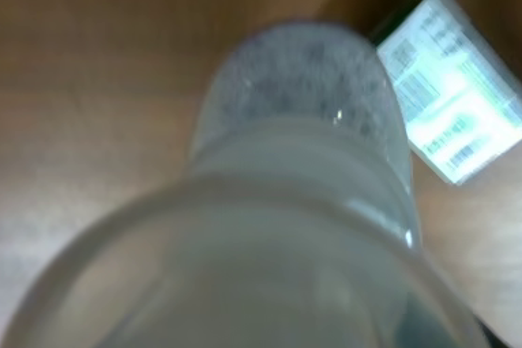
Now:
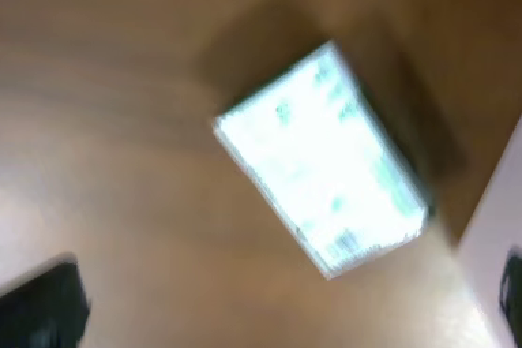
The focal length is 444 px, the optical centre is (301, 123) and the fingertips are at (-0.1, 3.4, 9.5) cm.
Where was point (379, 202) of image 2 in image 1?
[492, 115]
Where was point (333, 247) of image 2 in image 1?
[453, 161]
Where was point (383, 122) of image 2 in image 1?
[492, 46]
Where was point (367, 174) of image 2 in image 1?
[479, 95]
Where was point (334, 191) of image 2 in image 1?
[452, 113]
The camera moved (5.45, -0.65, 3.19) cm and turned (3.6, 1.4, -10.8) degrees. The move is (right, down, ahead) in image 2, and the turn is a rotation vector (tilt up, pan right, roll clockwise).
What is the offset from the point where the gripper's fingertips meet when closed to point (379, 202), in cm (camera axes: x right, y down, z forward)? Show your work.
Match in image 1: (492, 115)
Lens distortion: small
Corrected for the turn = (492, 115) rotated by (-3.6, -1.4, 10.8) degrees = (475, 177)
Shift in x = 475 − 379 = 96 px
Pixels from centre = 475 − 301 = 174 px
Depth = (focal length × move right − pixels from centre × move ahead) / shift = (444 × 5.45 − 174 × 3.19) / 96 = (2419.8 − 555.06) / 96 = 1864.74 / 96 = 19.4 cm
Right of the camera = (x − centre x) × depth / focal length = (379 − 301) × 19.4 / 444 = 3.4 cm
Down from the camera = (y − centre y) × depth / focal length = (202 − 123) × 19.4 / 444 = 3.5 cm
From the fingertips = (right, down, depth) − fingertips = (3.4, 3.5, 19.4) − (-0.1, 3.4, 9.5) = (3.5, 0.1, 9.9) cm
Would the fingertips close on that exact spot? no
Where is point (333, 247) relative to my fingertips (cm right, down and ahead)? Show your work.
Match in image 1: (453, 161)
Lens distortion: small
Corrected for the turn = (453, 161) rotated by (-3.6, -1.4, 10.8) degrees = (430, 216)
Shift in x = 430 − 333 = 97 px
Pixels from centre = 430 − 301 = 129 px
Depth = (focal length × move right − pixels from centre × move ahead) / shift = (444 × 5.45 − 129 × 3.19) / 97 = (2419.8 − 411.51) / 97 = 2008.29 / 97 = 20.7 cm
Right of the camera = (x − centre x) × depth / focal length = (333 − 301) × 20.7 / 444 = 1.5 cm
Down from the camera = (y − centre y) × depth / focal length = (247 − 123) × 20.7 / 444 = 5.8 cm
From the fingertips = (right, down, depth) − fingertips = (1.5, 5.8, 20.7) − (-0.1, 3.4, 9.5) = (1.6, 2.4, 11.2) cm
Would the fingertips close on that exact spot? no
